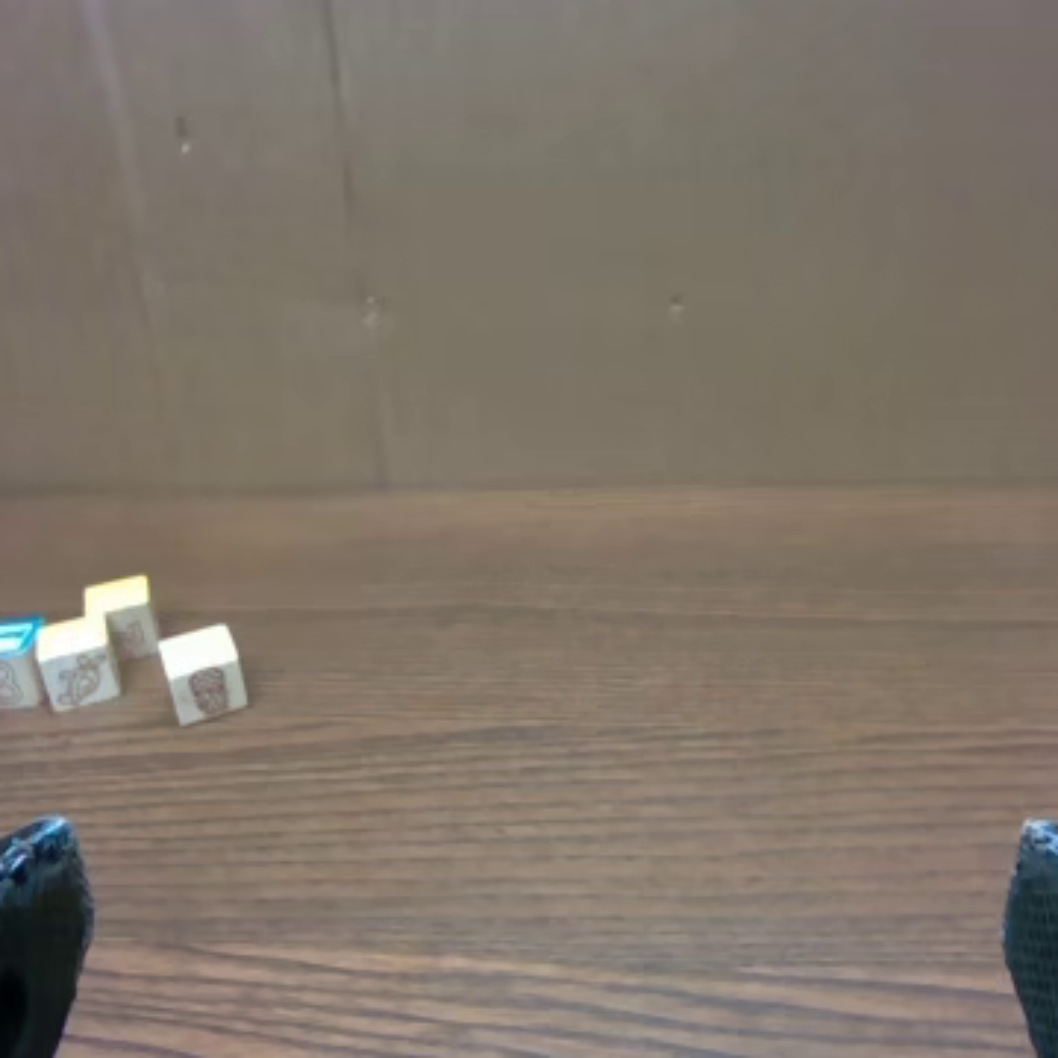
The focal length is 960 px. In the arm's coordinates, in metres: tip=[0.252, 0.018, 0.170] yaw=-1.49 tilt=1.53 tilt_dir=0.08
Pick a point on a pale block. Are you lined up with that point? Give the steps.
Pale block: pixel (74, 642)
Where the gripper would land if lowered straight down: below the picture
Offset right in the picture ≈ -0.224 m
Offset up in the picture ≈ 0.296 m
Picture right, in the arm's axes = (cos(yaw), sin(yaw)) = (cos(-1.49), sin(-1.49)) = (0.081, -0.997)
Picture up, in the arm's axes = (-sin(yaw), cos(yaw)) = (0.997, 0.081)
Move = offset right · picture right + offset up · picture up = -0.224 · (0.081, -0.997) + 0.296 · (0.997, 0.081) = (0.277, 0.247) m
New position = tip + move = (0.252, 0.018) + (0.277, 0.247) = (0.529, 0.265) m
Distance to move = √(0.277² + 0.247²) = 0.371 m
Lined up (within 0.02 m)? 0.371 ≥ 0.02, so no
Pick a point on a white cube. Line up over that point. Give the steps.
White cube: pixel (201, 650)
Where the gripper would land if lowered straight down: below the picture
Offset right in the picture ≈ -0.161 m
Offset up in the picture ≈ 0.284 m
Picture right, in the arm's axes = (cos(yaw), sin(yaw)) = (cos(-1.49), sin(-1.49)) = (0.081, -0.997)
Picture up, in the arm's axes = (-sin(yaw), cos(yaw)) = (0.997, 0.081)
Move = offset right · picture right + offset up · picture up = -0.161 · (0.081, -0.997) + 0.284 · (0.997, 0.081) = (0.270, 0.184) m
New position = tip + move = (0.252, 0.018) + (0.270, 0.184) = (0.522, 0.202) m
Distance to move = √(0.270² + 0.184²) = 0.327 m
Already lined up (within 0.02 m)? 0.327 ≥ 0.02, so no
